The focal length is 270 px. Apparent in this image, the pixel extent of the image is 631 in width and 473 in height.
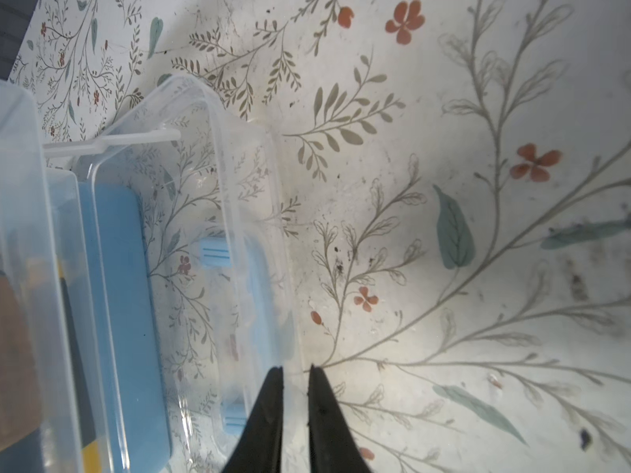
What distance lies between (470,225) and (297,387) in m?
0.129

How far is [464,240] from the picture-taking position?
119 millimetres

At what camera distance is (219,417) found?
0.674 ft

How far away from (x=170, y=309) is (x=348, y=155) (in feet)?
0.644

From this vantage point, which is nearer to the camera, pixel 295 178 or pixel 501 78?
pixel 501 78

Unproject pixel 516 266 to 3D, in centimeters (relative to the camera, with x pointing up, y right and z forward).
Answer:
(-1.1, 7.9, 11.1)

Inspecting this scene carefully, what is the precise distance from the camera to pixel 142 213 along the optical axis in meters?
0.237

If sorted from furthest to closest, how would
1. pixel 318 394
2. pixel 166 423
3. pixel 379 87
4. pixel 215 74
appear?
pixel 166 423 → pixel 215 74 → pixel 379 87 → pixel 318 394

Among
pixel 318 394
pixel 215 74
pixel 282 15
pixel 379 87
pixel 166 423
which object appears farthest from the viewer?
pixel 166 423

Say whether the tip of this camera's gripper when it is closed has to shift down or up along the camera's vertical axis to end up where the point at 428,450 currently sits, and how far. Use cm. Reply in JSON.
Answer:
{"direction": "down", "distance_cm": 4.7}

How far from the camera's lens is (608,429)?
0.103 metres

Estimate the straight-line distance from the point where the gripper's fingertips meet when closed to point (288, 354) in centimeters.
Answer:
7.1

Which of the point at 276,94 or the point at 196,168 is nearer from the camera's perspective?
the point at 276,94

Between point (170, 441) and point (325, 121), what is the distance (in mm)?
291

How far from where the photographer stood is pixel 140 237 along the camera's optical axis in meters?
0.238

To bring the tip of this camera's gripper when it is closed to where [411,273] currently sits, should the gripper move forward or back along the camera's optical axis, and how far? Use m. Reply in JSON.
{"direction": "forward", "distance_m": 0.035}

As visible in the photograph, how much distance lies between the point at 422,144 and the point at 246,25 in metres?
0.134

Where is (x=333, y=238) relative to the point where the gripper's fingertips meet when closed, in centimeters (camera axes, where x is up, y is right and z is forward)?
(4.8, 1.7, 5.3)

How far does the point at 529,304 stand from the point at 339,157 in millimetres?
101

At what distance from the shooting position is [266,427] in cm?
6.6

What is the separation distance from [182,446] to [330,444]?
245mm

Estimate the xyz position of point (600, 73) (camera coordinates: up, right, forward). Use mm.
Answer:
(52, 96, 96)

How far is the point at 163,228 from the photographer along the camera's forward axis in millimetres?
222

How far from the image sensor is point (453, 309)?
0.403 feet

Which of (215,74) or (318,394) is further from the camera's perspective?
(215,74)

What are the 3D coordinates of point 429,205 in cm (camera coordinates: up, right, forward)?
(1.3, 5.1, 12.4)

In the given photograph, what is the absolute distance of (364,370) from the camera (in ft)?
0.476
